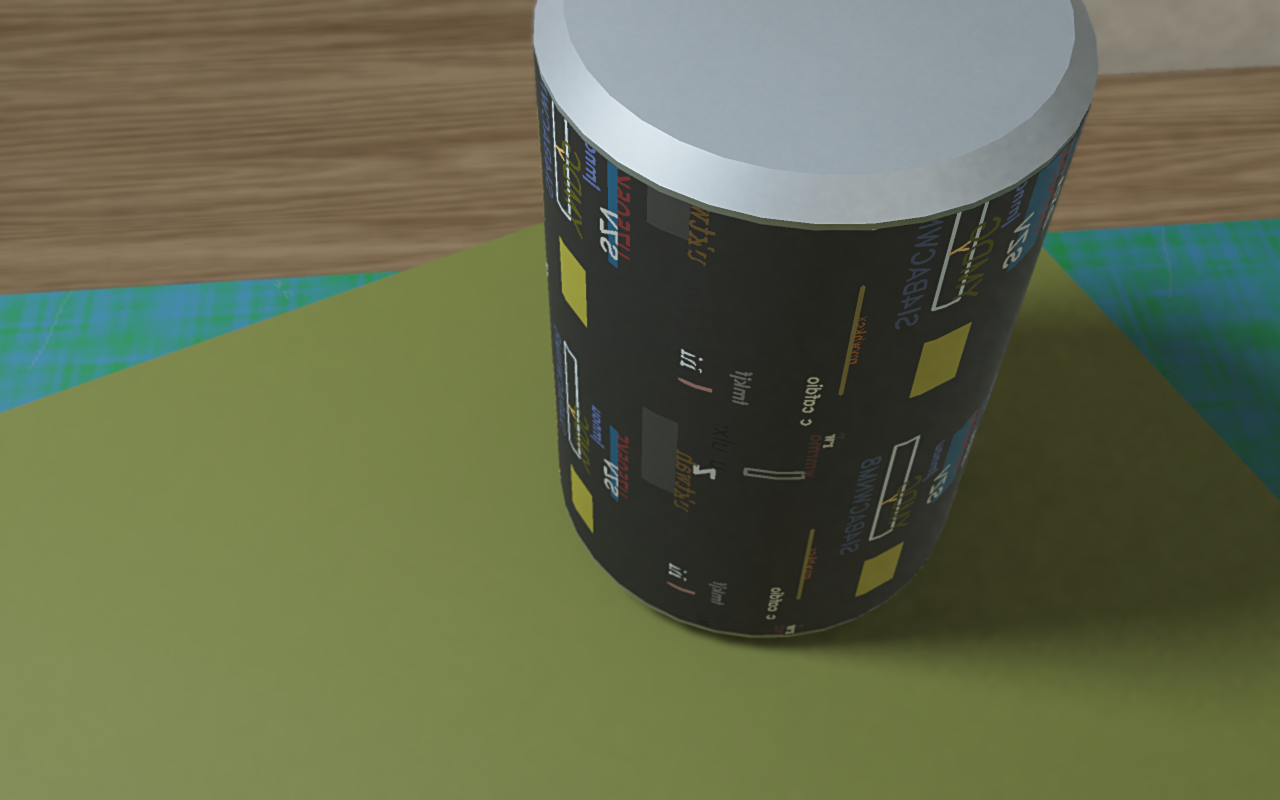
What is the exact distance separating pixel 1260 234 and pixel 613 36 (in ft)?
0.65

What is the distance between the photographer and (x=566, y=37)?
175 mm

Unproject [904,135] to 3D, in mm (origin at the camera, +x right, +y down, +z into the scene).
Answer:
(31, -31, 164)

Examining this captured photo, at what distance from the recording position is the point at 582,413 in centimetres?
21.9

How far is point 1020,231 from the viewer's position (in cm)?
17.6

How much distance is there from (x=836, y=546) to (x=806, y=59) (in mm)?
81

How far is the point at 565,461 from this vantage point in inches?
9.56

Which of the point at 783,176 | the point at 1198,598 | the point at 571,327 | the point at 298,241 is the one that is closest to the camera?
the point at 783,176

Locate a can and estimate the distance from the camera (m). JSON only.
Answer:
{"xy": [789, 279], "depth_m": 0.169}

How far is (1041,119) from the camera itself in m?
0.17

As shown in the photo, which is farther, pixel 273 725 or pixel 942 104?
pixel 273 725

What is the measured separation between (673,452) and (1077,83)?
0.248ft

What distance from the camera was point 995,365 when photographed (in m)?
0.21

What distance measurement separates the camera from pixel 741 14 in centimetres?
17.8

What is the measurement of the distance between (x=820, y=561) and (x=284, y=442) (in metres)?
0.11

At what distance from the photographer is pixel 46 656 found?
24.2cm

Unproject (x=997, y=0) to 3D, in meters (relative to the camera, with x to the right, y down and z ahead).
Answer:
(0.046, -0.052, 0.180)
